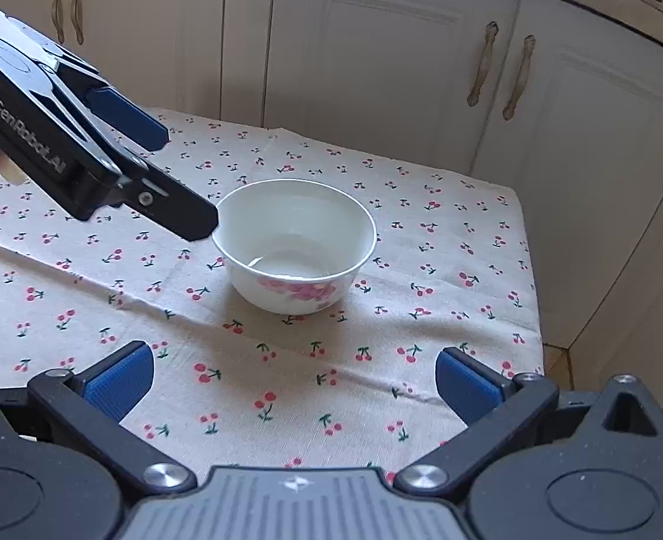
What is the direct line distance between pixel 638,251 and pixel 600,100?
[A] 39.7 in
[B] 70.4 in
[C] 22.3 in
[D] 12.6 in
D
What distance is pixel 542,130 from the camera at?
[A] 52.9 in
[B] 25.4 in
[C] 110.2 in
B
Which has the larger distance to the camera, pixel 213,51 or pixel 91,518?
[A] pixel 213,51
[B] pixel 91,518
A
